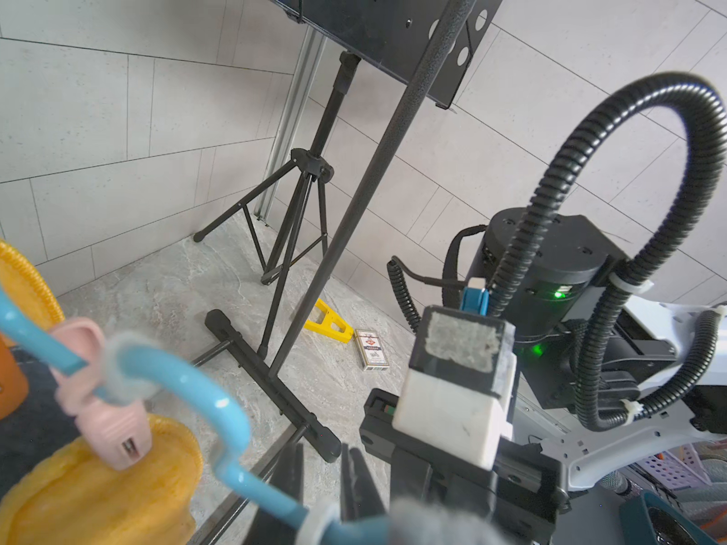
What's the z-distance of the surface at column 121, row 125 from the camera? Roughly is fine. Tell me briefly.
The depth is 0.38 m.

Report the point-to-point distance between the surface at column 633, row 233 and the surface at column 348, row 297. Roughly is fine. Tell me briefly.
Somewhere around 0.57 m.

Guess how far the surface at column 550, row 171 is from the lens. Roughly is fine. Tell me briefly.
It's roughly 0.13 m from the lens.

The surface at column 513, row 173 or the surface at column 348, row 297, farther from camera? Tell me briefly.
I think the surface at column 348, row 297.

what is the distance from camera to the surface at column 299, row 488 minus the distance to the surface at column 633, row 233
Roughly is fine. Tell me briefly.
My estimate is -0.57 m.

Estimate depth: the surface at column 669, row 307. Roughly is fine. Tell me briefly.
Roughly 0.28 m.

